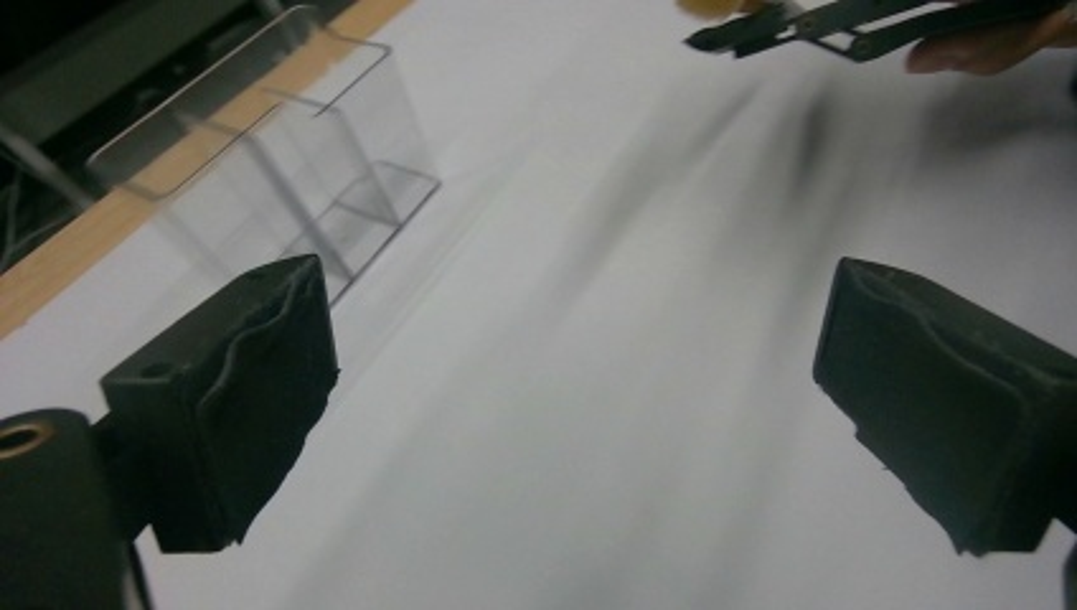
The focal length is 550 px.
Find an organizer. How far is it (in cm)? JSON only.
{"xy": [278, 163], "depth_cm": 23.6}
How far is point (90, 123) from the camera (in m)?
1.423
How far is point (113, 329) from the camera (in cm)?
31.3
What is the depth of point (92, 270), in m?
0.348
